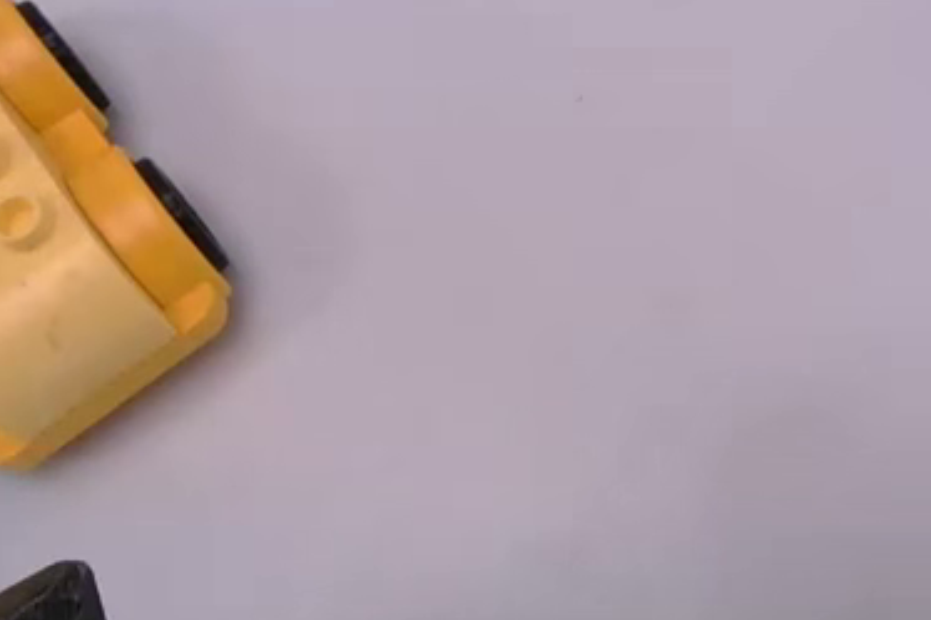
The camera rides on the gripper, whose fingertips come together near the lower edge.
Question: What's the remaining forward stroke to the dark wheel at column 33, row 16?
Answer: 125mm

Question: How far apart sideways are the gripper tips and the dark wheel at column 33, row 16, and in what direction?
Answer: left: 110mm

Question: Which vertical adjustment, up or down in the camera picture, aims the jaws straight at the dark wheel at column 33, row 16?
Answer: up

